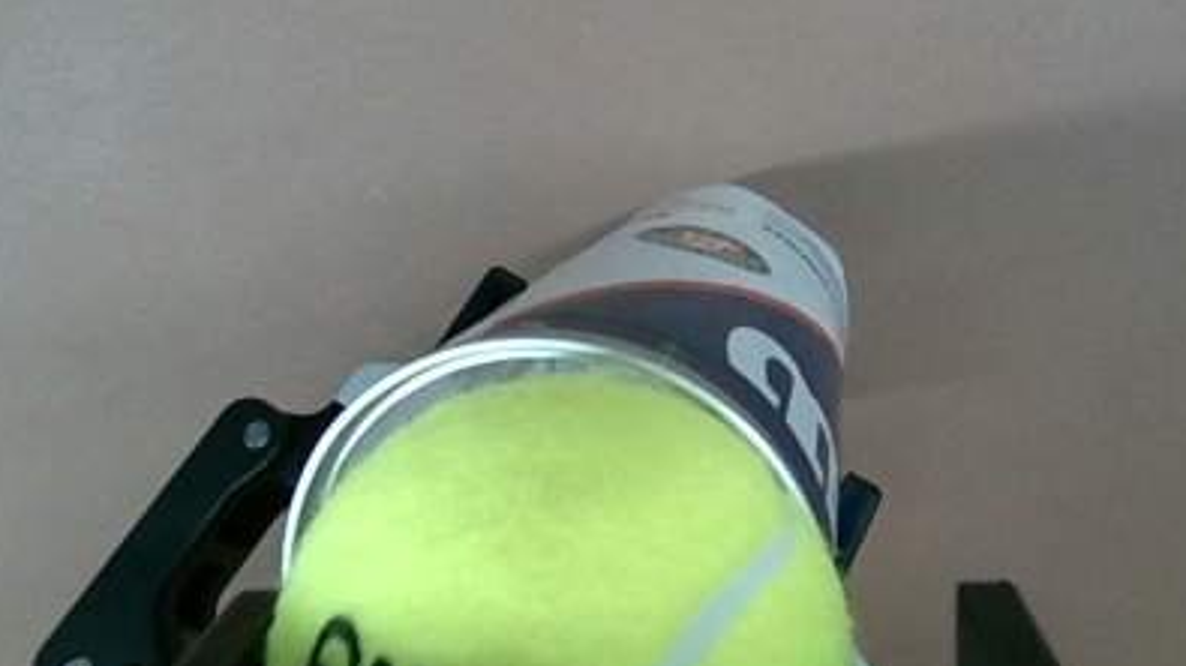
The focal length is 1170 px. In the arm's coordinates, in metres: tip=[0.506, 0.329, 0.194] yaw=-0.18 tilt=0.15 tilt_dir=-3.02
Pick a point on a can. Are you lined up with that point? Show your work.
Can: at (710, 301)
Spot straight below the gripper: (629, 610)
Offset right in the image: about 0.008 m
Offset up in the image: about 0.039 m
Image right, in the arm's axes = (cos(yaw), sin(yaw)) = (cos(-0.18), sin(-0.18)) = (0.984, -0.179)
Image up, in the arm's axes = (-sin(yaw), cos(yaw)) = (0.179, 0.984)
Move = offset right * image right + offset up * image up = 0.008 * (0.984, -0.179) + 0.039 * (0.179, 0.984) = (0.015, 0.037) m
New position = tip + move = (0.506, 0.329) + (0.015, 0.037) = (0.521, 0.366) m
Distance to move = sqrt(0.015^2 + 0.037^2) = 0.040 m
Lined up (within 0.02 m)? 0.040 >= 0.02, so no
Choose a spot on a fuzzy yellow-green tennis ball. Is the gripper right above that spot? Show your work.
Fuzzy yellow-green tennis ball: at (562, 640)
Spot straight below the gripper: (629, 610)
Offset right in the image: about 0.002 m
Offset up in the image: about 0.021 m (measured in the arm's xy plane; from this camera angle, the point appears below the landing spot)
Image right, in the arm's axes = (cos(yaw), sin(yaw)) = (cos(-0.18), sin(-0.18)) = (0.984, -0.179)
Image up, in the arm's axes = (-sin(yaw), cos(yaw)) = (0.179, 0.984)
Move = offset right * image right + offset up * image up = 0.002 * (0.984, -0.179) + 0.021 * (0.179, 0.984) = (0.006, 0.020) m
New position = tip + move = (0.506, 0.329) + (0.006, 0.020) = (0.512, 0.349) m
Distance to move = sqrt(0.006^2 + 0.020^2) = 0.021 m
Lined up (within 0.02 m)? 0.021 >= 0.02, so no
